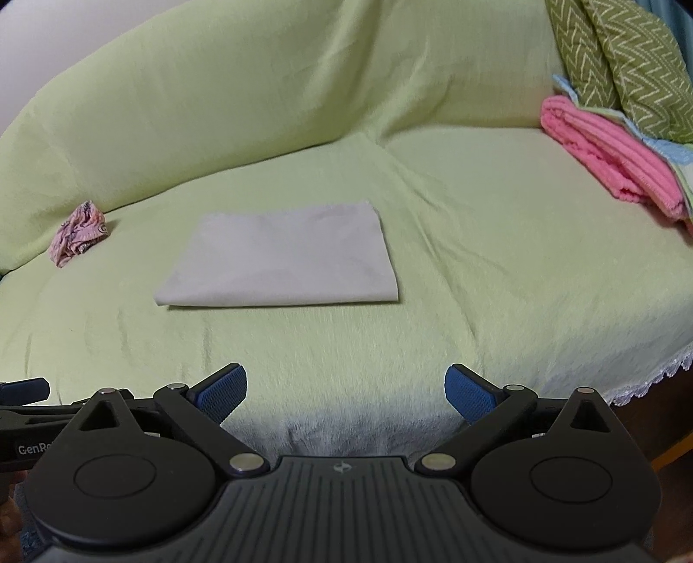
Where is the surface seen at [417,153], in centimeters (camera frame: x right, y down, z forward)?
(13.9, -27.7, 57.7)

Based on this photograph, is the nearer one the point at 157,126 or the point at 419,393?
the point at 419,393

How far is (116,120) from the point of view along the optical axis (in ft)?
1.797

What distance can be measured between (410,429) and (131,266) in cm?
48.4

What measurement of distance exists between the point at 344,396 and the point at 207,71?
26.83 inches

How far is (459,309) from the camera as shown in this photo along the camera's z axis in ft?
1.035

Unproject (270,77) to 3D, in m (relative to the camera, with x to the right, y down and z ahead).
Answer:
(-0.159, -0.458, 0.552)

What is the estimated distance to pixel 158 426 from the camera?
7.3cm

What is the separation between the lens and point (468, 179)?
1.585ft

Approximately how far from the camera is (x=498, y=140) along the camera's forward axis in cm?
57.4

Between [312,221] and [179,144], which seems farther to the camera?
[179,144]

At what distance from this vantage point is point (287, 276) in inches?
13.72

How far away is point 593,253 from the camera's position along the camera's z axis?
12.50 inches

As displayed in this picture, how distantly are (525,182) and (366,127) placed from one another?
390mm

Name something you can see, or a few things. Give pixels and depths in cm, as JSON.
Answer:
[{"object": "sofa", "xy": [498, 269], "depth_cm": 34.0}, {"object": "folded pink towel", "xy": [607, 160], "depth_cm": 41.2}]

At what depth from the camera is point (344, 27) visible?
1.597 ft

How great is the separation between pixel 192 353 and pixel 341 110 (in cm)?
59.5

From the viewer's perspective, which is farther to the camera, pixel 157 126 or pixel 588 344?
pixel 157 126
